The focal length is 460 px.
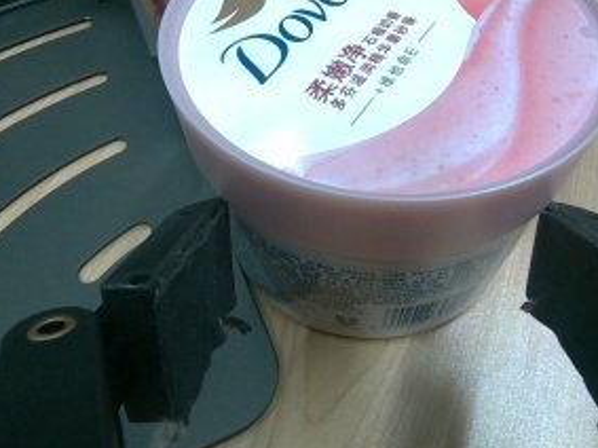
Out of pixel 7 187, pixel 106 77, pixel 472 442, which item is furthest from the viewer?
pixel 106 77

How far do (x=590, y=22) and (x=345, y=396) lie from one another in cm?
10.3

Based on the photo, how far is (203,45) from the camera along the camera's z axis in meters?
0.09

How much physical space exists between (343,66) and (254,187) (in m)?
0.03

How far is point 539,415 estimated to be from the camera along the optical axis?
0.12 m

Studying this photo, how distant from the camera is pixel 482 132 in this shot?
72 mm

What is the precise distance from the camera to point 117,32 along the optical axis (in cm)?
21.0

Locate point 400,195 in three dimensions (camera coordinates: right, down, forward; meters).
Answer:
(0.015, -0.004, 0.068)

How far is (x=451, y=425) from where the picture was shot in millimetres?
116

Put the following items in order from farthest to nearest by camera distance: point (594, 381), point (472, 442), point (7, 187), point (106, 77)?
point (106, 77)
point (7, 187)
point (472, 442)
point (594, 381)

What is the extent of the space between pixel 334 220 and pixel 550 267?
0.142 feet

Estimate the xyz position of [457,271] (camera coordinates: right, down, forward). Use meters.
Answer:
(0.031, 0.009, 0.087)

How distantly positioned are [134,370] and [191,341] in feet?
0.03

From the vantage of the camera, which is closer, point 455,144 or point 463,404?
point 455,144

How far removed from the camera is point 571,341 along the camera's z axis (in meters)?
0.08

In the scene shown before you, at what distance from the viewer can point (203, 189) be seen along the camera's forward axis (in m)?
0.16

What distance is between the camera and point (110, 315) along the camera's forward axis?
0.221 ft

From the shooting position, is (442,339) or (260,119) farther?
(442,339)

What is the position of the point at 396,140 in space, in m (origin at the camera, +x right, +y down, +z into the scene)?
(0.016, -0.014, 0.073)

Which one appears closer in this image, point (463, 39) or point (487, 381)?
point (463, 39)

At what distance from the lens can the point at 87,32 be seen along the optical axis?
21.2cm

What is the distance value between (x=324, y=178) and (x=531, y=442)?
94mm

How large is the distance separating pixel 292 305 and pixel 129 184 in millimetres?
81
